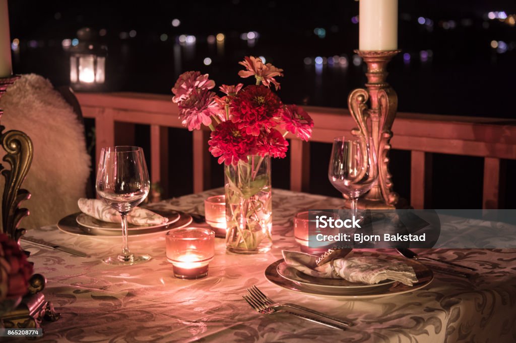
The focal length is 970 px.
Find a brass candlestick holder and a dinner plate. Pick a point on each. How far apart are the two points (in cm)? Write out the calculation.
Brass candlestick holder: pixel (377, 122), depth ~ 207.6 cm
Dinner plate: pixel (356, 293), depth ~ 153.4 cm
Difference in the image plane ~ 31.4 cm
Depth difference = 207.6 - 153.4 = 54.2 cm
Total distance = sqrt(difference in the image plane**2 + depth difference**2) = sqrt(31.4**2 + 54.2**2) = 62.6 cm
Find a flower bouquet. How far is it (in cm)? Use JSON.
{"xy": [243, 143], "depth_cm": 171.4}
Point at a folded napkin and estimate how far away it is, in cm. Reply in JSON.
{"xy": [353, 269], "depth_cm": 156.6}
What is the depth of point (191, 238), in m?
1.66
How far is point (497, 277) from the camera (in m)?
1.67
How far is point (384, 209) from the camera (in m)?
2.06
